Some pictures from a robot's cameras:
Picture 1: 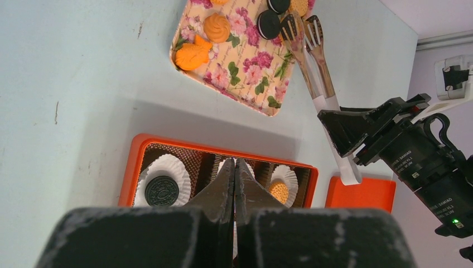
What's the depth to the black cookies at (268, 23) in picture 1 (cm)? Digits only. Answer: 39.6
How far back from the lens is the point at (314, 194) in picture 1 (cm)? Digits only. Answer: 54.2
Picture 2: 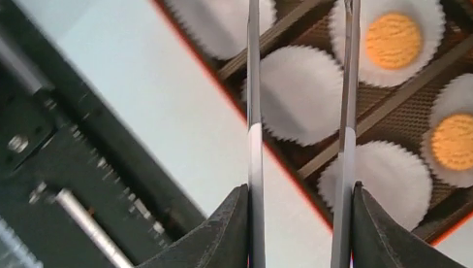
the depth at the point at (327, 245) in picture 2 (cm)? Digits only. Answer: 37.5
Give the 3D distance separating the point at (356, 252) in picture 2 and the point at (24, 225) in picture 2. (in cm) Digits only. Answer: 41.0
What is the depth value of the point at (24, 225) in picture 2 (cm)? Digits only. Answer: 44.3
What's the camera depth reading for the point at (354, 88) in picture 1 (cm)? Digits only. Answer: 57.6
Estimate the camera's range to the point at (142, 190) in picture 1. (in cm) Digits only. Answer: 31.9
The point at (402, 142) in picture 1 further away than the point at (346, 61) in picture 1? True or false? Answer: false
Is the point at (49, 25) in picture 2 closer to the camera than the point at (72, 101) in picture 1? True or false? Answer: false
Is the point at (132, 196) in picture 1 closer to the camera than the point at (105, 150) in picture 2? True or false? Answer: true
